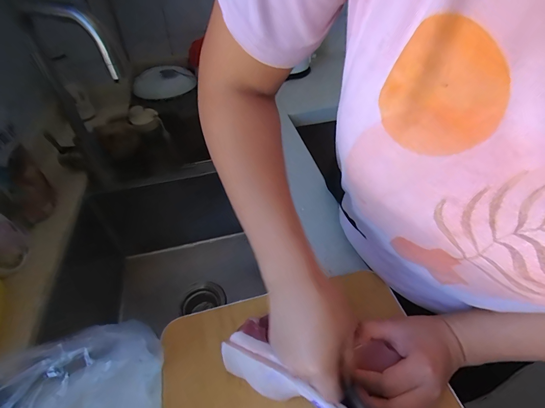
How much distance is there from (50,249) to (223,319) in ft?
1.161

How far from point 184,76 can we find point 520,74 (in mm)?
877

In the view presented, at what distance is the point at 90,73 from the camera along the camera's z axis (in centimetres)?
79.1

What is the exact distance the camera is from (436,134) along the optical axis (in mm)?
166

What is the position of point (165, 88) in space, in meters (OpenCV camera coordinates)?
(-0.297, -0.318, 0.856)

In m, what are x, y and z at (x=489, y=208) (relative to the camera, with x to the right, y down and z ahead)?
(0.118, 0.002, 0.169)

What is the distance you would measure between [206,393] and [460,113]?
13.27 inches

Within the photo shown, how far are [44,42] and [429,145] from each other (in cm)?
70.1

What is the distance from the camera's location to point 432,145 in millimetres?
169

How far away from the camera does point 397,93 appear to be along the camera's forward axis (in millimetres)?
167

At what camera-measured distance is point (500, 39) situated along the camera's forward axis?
13.6 centimetres

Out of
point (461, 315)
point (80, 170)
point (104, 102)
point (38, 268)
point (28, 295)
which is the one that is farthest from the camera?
point (104, 102)

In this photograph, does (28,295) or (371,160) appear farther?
(28,295)

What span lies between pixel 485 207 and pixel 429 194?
28mm

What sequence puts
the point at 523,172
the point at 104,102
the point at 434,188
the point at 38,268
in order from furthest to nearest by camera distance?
the point at 104,102
the point at 38,268
the point at 434,188
the point at 523,172

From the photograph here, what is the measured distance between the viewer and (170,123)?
0.792 m

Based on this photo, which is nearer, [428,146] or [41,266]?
[428,146]

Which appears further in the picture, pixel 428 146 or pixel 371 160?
pixel 371 160

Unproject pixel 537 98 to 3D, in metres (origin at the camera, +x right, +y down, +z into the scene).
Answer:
(0.119, -0.047, 0.140)

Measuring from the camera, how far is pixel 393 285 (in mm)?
400

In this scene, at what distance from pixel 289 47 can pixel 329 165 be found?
639 millimetres

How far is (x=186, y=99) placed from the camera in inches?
34.18

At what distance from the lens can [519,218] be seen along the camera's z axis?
0.532 feet
